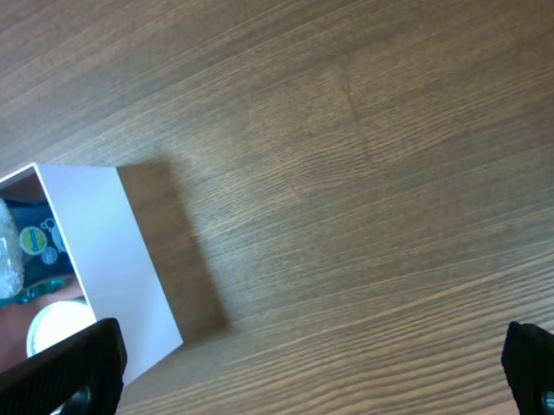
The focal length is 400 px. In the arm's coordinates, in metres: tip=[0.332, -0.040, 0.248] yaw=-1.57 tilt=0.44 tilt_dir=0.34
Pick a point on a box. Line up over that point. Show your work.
Box: pixel (81, 189)
Spot straight below the gripper: (370, 229)
Offset right in the picture ≈ -0.246 m
Offset up in the picture ≈ 0.033 m
Picture right, in the arm's axes = (cos(yaw), sin(yaw)) = (cos(-1.57), sin(-1.57)) = (0.001, -1.000)
Picture up, in the arm's axes = (-sin(yaw), cos(yaw)) = (1.000, 0.001)
Move = offset right × picture right + offset up × picture up = -0.246 × (0.001, -1.000) + 0.033 × (1.000, 0.001) = (0.033, 0.246) m
Goal = tip + move = (0.332, -0.040) + (0.033, 0.246) = (0.365, 0.206) m
Distance to move = √(0.033² + 0.246²) = 0.248 m
Lined up before the move (within 0.02 m)? 0.248 ≥ 0.02, so no
